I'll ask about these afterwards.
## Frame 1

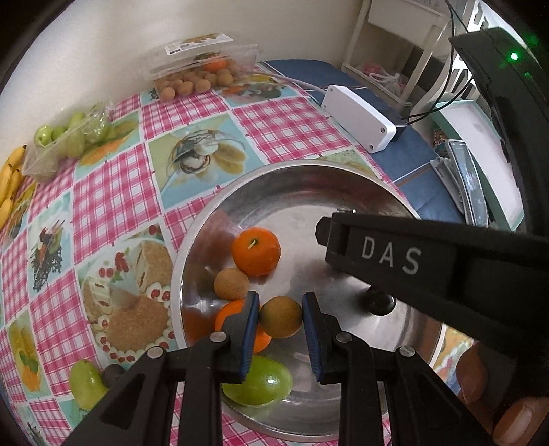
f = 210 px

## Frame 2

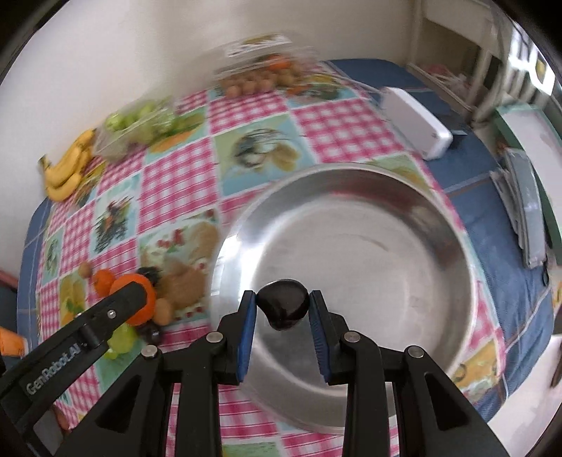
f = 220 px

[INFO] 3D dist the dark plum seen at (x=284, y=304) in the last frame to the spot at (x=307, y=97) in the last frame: 32.1 cm.
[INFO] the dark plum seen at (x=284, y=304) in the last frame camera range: 11.3 cm.
